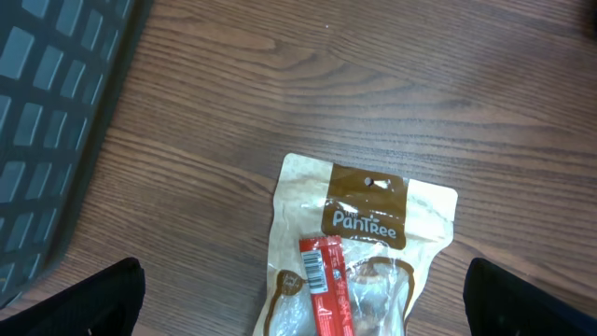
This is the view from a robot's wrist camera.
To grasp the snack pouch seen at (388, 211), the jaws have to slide right.
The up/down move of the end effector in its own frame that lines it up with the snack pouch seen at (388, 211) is 2.9 inches down.
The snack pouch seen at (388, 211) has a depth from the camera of 10.1 inches.
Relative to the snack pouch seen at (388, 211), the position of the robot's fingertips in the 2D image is lower.
